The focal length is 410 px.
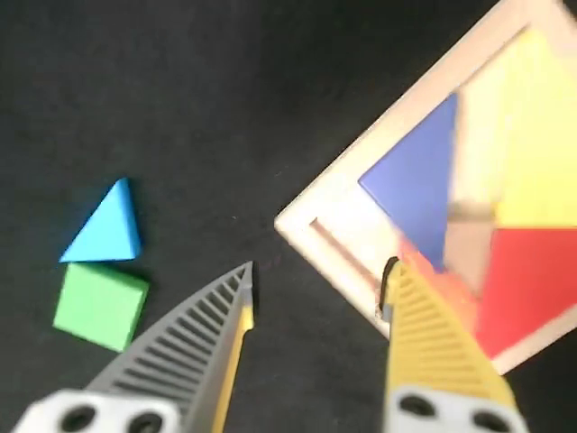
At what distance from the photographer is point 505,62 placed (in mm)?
138

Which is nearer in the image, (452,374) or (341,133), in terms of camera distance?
(452,374)

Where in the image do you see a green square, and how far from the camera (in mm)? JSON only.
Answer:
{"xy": [102, 306], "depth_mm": 182}

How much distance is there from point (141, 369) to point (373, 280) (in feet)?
0.36

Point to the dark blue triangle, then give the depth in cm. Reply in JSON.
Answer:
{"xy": [419, 180], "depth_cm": 15.4}

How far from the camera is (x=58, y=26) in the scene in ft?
0.50

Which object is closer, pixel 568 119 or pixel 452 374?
pixel 452 374

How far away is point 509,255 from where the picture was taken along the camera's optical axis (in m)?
0.16

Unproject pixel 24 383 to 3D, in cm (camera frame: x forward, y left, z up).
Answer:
(21.2, 13.1, -8.9)

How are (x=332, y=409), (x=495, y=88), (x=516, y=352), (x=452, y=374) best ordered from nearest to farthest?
(x=452, y=374), (x=495, y=88), (x=516, y=352), (x=332, y=409)

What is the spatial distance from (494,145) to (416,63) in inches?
1.60

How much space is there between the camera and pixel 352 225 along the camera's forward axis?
162 millimetres

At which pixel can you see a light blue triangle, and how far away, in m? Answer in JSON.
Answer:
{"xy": [104, 230], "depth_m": 0.171}

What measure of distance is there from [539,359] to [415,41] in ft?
0.48

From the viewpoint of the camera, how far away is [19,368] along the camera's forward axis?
20.9 cm

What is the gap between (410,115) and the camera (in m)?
0.14

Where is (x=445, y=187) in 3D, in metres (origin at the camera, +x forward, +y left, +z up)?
(0.154, -0.062, 0.009)

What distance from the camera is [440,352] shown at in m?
0.09

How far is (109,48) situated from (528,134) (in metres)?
0.15

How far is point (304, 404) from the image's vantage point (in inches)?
7.96
